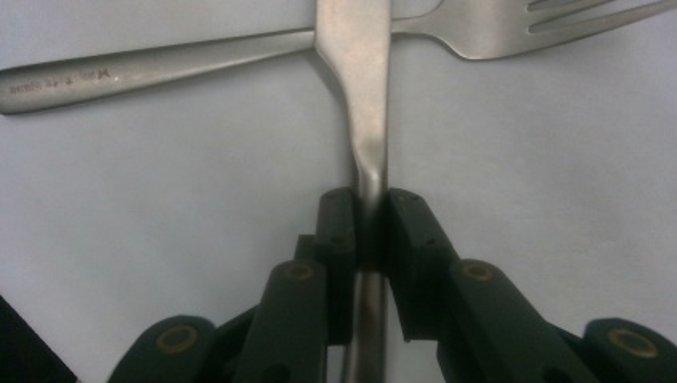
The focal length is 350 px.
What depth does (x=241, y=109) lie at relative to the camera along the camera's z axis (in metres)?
0.104

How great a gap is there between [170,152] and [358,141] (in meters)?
0.060

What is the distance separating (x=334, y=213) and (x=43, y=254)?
10.0cm

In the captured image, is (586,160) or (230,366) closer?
(230,366)

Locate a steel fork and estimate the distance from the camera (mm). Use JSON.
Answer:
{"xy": [160, 67], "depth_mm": 100}

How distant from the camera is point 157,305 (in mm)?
113

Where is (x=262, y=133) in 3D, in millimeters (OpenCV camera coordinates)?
(-23, -18, 106)

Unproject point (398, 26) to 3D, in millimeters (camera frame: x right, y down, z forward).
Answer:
(15, -41, 86)

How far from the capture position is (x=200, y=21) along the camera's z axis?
3.98 inches

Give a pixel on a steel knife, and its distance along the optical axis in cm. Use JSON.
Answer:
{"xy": [356, 72], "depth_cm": 8.3}

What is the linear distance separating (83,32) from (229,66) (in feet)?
0.145

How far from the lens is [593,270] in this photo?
0.372ft

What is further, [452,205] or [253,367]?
[452,205]

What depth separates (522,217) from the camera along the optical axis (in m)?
0.111

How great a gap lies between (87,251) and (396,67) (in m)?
0.113

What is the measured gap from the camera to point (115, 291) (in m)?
0.113

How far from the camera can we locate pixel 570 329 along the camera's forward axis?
0.383 ft

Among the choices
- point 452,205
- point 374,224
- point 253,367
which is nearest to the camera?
point 253,367

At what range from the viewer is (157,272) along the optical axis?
4.40 inches
